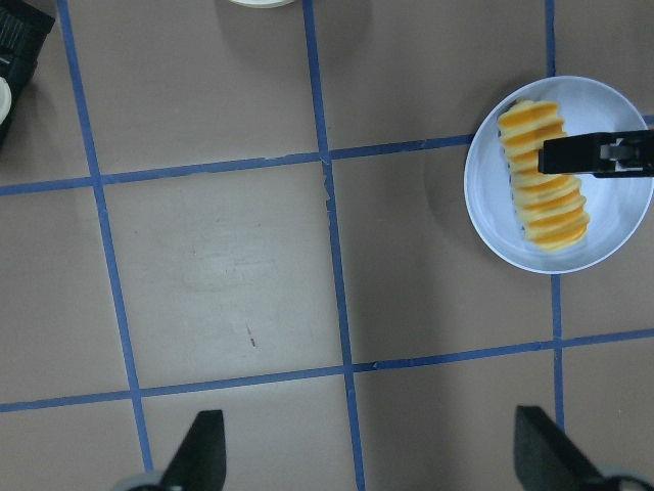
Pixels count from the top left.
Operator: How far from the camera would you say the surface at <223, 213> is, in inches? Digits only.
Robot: 19.8
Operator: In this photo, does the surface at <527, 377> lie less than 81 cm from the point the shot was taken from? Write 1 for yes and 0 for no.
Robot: 1
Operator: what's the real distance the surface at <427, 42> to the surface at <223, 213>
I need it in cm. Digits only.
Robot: 27.5
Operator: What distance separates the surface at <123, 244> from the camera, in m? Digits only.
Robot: 0.506
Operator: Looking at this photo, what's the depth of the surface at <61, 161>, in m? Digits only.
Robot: 0.489
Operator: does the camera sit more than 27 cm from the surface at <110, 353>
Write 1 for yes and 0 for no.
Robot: 1
